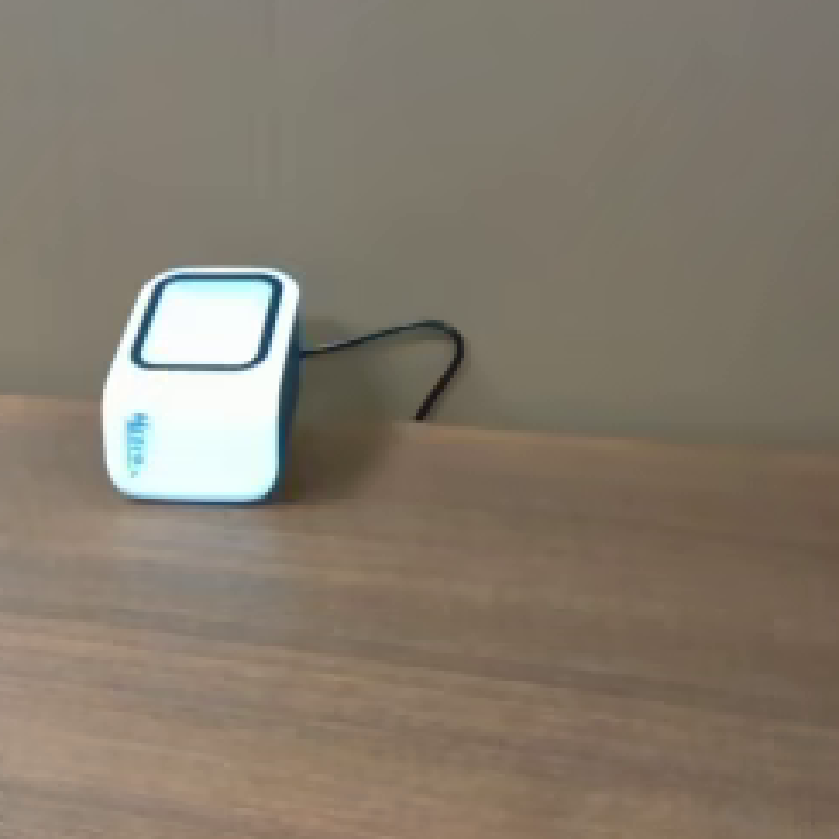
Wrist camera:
the white scanner measured width = 9.6 cm
depth at the white scanner = 54.7 cm
